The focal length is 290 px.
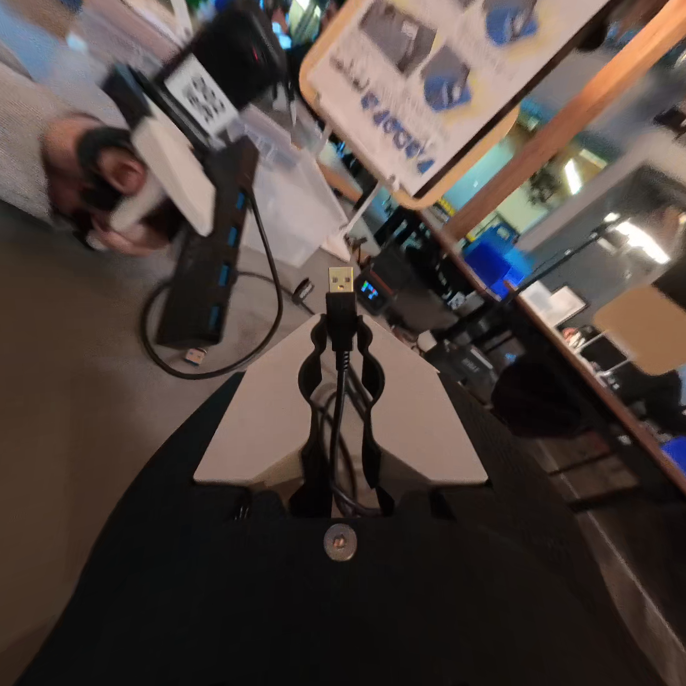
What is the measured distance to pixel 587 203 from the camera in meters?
3.21

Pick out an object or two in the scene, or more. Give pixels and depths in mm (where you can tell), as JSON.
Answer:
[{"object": "black USB cable plug", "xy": [341, 308]}, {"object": "lit screen", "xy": [371, 293], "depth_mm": 494}, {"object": "hub", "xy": [208, 274], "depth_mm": 116}, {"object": "clear plastic box", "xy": [297, 208]}, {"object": "leaning sign board", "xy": [408, 74], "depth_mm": 476}]

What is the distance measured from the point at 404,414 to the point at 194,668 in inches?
2.38

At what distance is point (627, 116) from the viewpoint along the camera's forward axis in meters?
3.02

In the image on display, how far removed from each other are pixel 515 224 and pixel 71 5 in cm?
435.4

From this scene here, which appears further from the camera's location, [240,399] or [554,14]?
[554,14]

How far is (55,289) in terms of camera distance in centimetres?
19.6

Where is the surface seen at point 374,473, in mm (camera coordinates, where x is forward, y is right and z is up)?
(78, 9, -35)

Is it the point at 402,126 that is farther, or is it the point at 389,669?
the point at 402,126

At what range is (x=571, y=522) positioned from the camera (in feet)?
0.18

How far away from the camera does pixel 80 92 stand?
296mm

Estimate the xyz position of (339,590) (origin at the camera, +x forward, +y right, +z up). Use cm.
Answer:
(4.5, -0.1, -3.8)

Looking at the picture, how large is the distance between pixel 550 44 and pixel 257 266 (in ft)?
1.80

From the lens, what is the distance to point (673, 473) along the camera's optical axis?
1066 millimetres

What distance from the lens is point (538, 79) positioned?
442mm

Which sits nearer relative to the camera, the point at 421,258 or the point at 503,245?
the point at 503,245

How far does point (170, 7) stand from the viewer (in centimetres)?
68.4

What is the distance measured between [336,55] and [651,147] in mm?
4179
